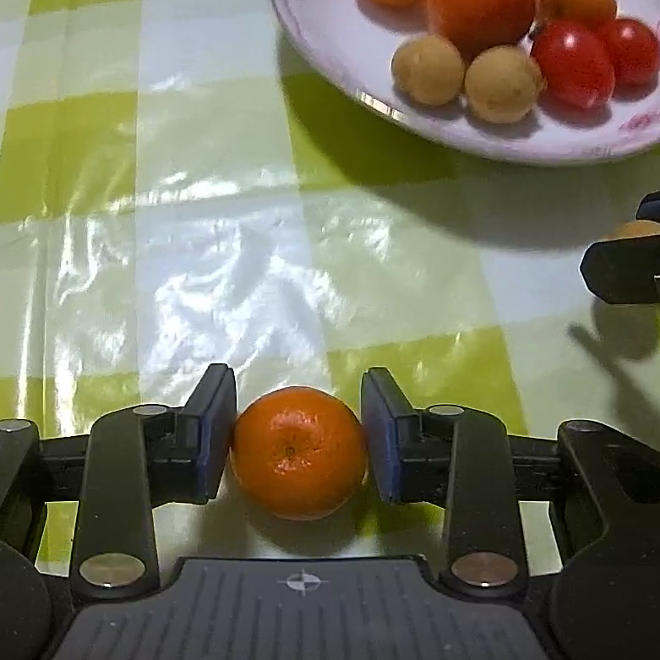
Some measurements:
the small orange fruit at pixel x=297, y=450 grip opening: 3.0 cm
camera-to-round tan rough-skinned fruit at pixel x=428, y=64 distance: 20.6 cm
